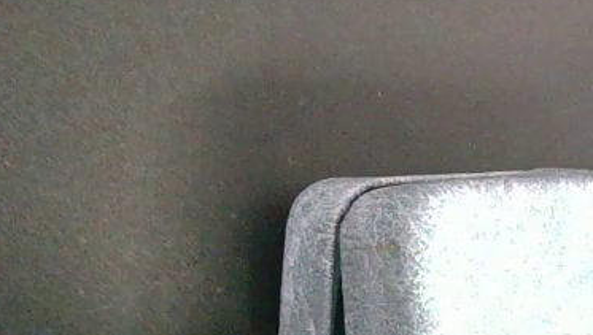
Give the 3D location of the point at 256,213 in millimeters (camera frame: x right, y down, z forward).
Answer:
(-7, 8, 117)

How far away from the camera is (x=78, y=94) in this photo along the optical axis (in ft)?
0.34

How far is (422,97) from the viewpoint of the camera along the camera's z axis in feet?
0.45

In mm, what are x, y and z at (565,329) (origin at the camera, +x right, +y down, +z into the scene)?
(35, 21, 90)

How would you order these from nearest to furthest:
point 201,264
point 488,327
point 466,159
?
point 488,327, point 201,264, point 466,159

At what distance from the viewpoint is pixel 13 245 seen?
99 millimetres

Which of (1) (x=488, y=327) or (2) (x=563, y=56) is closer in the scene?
(1) (x=488, y=327)

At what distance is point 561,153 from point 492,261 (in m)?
0.08

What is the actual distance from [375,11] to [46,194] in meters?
0.07

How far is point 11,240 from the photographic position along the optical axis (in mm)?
99

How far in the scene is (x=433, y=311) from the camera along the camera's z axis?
0.275ft

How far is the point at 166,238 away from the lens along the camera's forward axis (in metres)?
0.11

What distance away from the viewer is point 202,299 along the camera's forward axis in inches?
4.40

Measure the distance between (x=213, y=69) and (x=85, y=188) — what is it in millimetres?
29

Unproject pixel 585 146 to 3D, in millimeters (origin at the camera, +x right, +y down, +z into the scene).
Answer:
(67, -5, 159)

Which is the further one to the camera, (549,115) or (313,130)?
(549,115)

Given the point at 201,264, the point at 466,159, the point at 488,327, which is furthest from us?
the point at 466,159

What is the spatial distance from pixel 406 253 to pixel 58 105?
55 mm

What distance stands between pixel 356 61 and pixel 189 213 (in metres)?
0.04

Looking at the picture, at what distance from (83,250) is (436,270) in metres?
0.05

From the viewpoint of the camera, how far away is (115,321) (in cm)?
10.5

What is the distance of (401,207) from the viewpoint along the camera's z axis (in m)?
0.09

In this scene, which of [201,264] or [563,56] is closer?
[201,264]
